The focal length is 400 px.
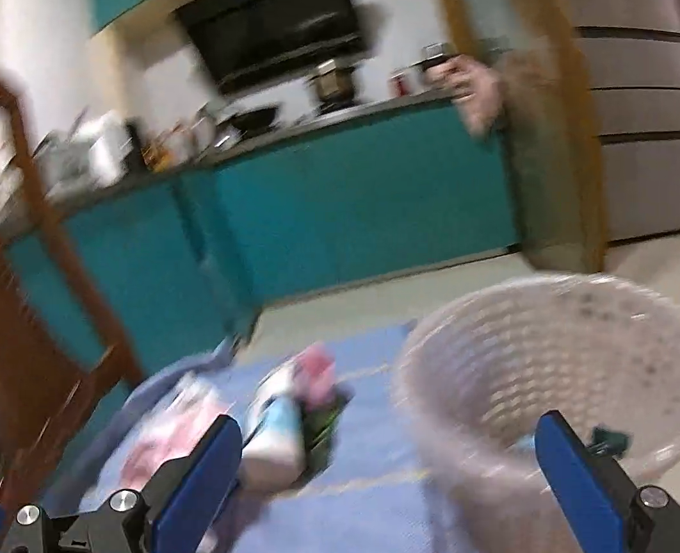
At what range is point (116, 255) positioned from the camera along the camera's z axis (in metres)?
0.988

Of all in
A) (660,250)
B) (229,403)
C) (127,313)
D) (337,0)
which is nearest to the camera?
(229,403)

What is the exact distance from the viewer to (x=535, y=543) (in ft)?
0.779

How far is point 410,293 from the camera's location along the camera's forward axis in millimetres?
1640

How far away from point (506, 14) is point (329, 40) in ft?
3.410

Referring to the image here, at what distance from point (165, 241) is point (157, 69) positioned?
1472mm

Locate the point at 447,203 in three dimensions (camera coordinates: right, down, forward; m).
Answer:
(0.463, -0.324, 1.657)

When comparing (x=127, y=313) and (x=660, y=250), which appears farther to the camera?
(x=660, y=250)

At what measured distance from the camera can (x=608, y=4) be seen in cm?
107.3

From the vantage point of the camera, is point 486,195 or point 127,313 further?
point 486,195

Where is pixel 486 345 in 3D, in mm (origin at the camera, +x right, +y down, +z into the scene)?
(158, 74, 400)

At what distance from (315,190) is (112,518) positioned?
169.2cm

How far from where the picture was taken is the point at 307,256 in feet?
5.947

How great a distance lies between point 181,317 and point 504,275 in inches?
49.37

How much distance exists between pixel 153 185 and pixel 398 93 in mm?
1302

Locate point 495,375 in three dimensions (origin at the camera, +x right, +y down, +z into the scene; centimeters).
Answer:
(17.7, 11.2, 41.6)

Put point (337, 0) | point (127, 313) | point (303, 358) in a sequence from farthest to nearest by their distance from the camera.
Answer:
1. point (337, 0)
2. point (127, 313)
3. point (303, 358)

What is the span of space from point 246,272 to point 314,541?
5.525 ft

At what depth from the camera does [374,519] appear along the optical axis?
0.769ft

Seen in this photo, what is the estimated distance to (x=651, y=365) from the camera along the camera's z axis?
0.291 meters

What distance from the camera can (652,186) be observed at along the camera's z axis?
1323 millimetres

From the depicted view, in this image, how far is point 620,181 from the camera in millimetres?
1346

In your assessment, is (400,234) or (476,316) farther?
(400,234)
